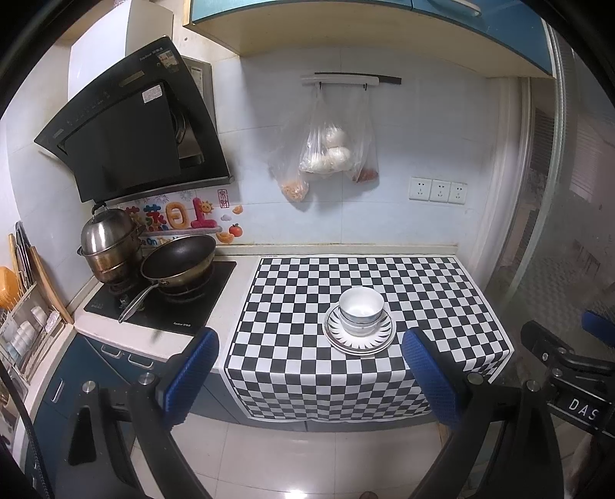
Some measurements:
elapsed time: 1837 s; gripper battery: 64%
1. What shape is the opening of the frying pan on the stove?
Round
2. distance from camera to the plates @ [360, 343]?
57.1 centimeters.
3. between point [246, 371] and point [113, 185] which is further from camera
Point [113, 185].
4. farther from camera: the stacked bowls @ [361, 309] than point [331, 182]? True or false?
False.
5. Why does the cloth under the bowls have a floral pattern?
The cloth isn't floral; it has a black and white checkered pattern.
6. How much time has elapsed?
The elapsed time is 1837 s.
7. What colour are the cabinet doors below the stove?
Dark blue
